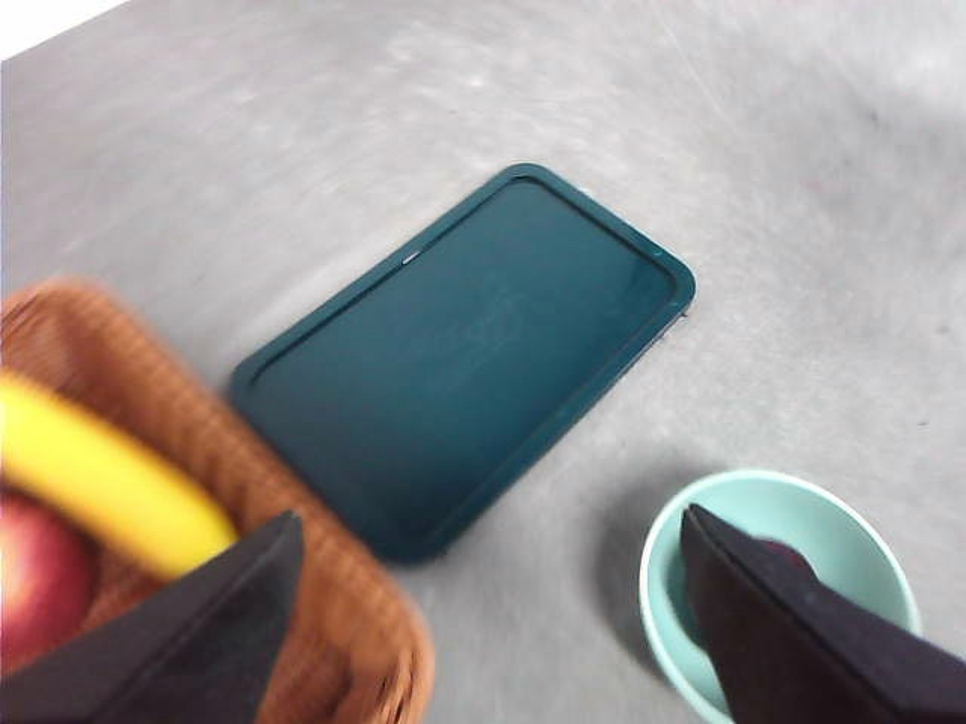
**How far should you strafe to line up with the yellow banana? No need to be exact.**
Left: 20 centimeters

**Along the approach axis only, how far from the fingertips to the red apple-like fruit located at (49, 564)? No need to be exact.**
13 centimeters

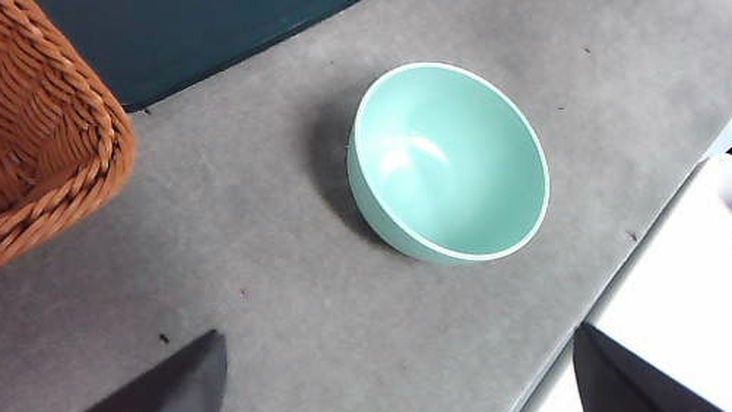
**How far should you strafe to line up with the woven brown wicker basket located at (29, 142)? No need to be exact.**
Left: 17 centimeters

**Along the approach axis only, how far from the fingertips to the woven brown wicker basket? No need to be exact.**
19 centimeters

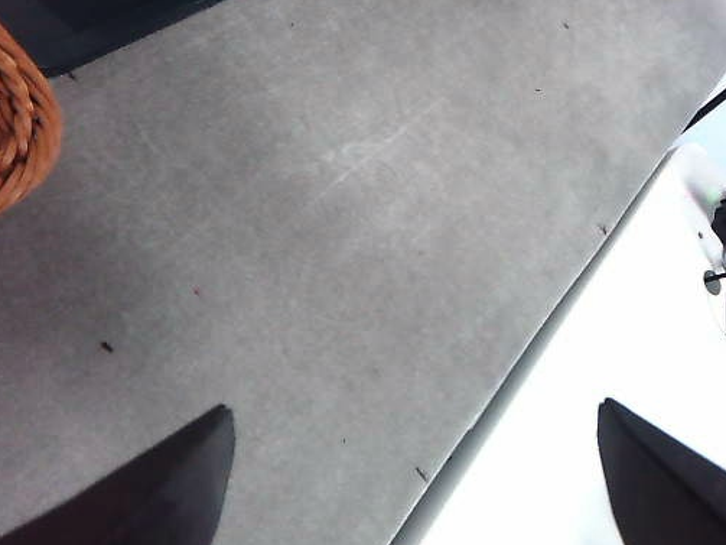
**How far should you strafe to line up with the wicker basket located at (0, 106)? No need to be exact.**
Left: 14 centimeters

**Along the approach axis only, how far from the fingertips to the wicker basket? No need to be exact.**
12 centimeters

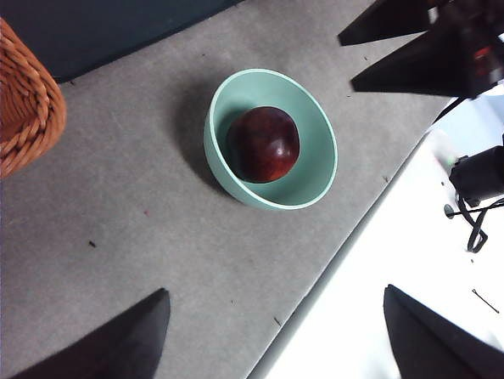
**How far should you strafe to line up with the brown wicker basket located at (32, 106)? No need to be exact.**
Left: 14 centimeters

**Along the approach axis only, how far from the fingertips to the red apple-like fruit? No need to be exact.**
19 centimeters

